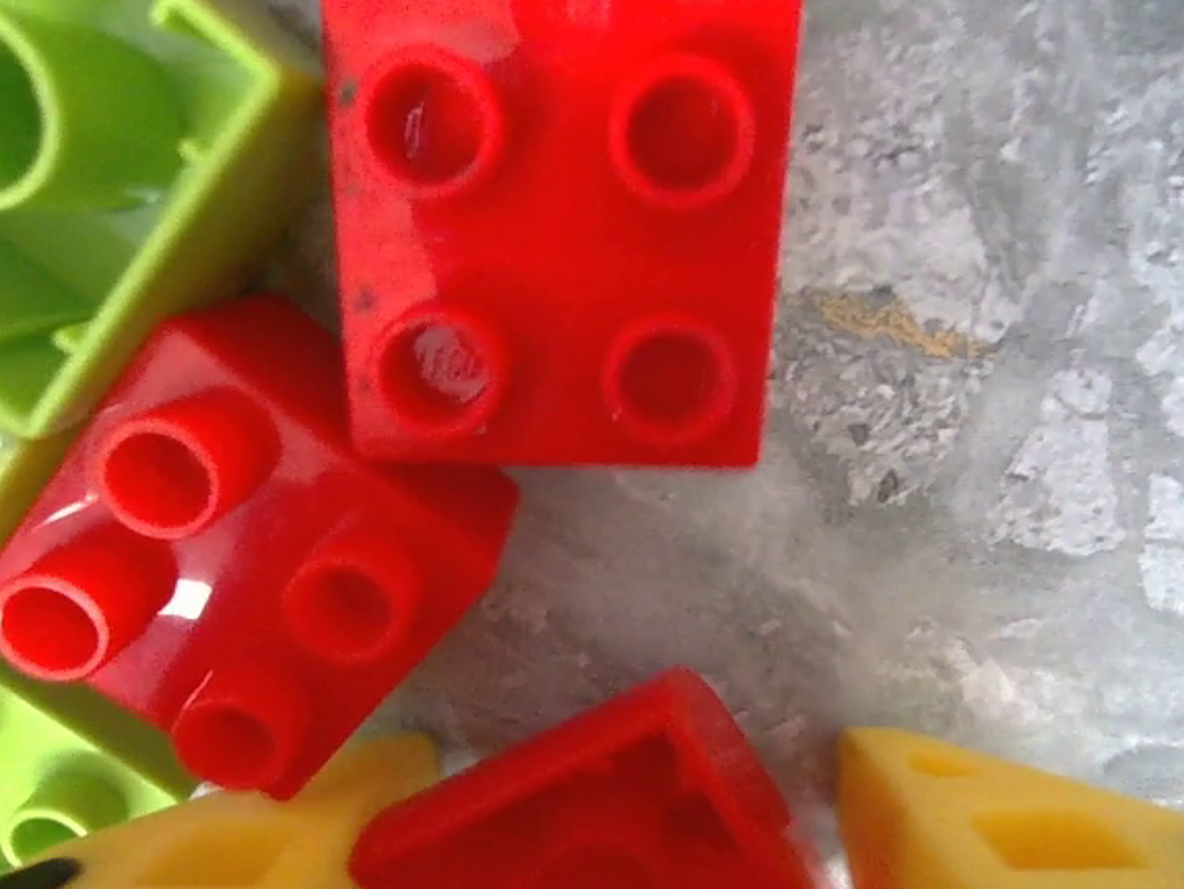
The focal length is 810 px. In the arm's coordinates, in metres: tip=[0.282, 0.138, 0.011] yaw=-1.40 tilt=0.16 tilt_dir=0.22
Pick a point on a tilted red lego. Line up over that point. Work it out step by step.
Tilted red lego: at (584, 834)
Going straight down, the gripper lands at: (637, 767)
Gap right in the image ~ -0.004 m
Gap up in the image ~ 0.011 m, after correcting for the viewing angle (in raw pixels, the point is below the landing spot)
Image right, in the arm's axes = (cos(yaw), sin(yaw)) = (cos(-1.40), sin(-1.40)) = (0.170, -0.985)
Image up, in the arm's axes = (-sin(yaw), cos(yaw)) = (0.985, 0.170)
Move = gap right * image right + gap up * image up = -0.004 * (0.170, -0.985) + 0.011 * (0.985, 0.170) = (0.010, 0.006) m
Goal = tip + move = (0.282, 0.138) + (0.010, 0.006) = (0.292, 0.144) m
Length of the move = sqrt(0.010**2 + 0.006**2) = 0.012 m
Lined up already (within 0.02 m)? 0.012 < 0.02, so yes
